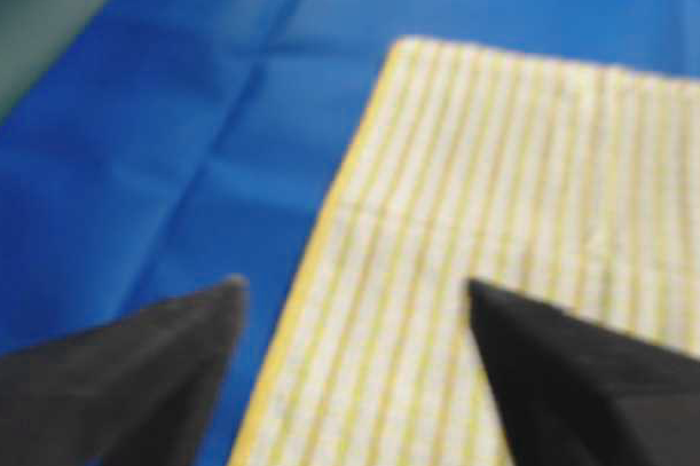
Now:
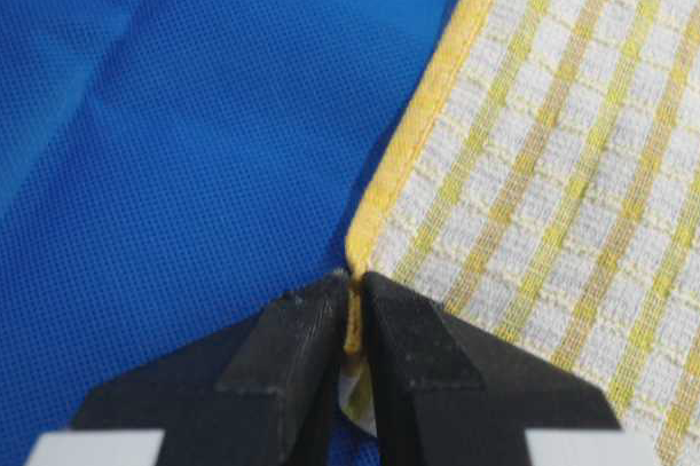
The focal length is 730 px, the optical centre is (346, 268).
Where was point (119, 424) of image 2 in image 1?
on the gripper
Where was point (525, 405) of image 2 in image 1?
on the gripper
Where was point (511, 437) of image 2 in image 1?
on the gripper
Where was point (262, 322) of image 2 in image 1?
on the gripper
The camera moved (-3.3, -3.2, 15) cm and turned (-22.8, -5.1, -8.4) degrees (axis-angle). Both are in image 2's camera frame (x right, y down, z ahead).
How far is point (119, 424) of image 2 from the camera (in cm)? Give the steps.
Match in image 1: it moves with the camera, so can't triangulate
Depth by eye ≈ 8.8 cm
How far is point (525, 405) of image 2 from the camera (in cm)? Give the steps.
Match in image 1: it moves with the camera, so can't triangulate
Depth by eye ≈ 8.9 cm
